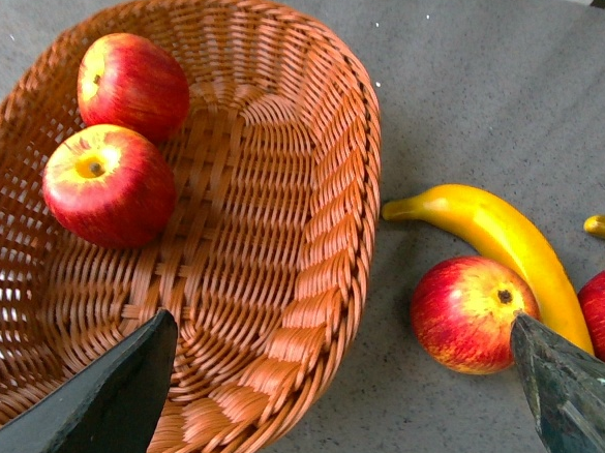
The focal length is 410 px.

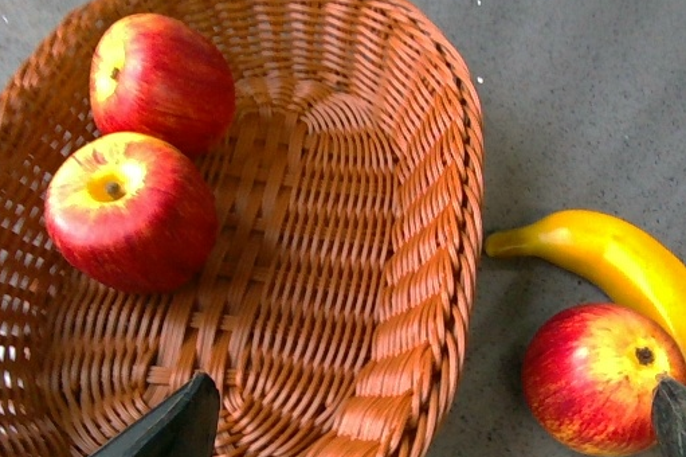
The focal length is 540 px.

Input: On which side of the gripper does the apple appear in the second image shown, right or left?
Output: left
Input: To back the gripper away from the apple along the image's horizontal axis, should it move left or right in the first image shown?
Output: right
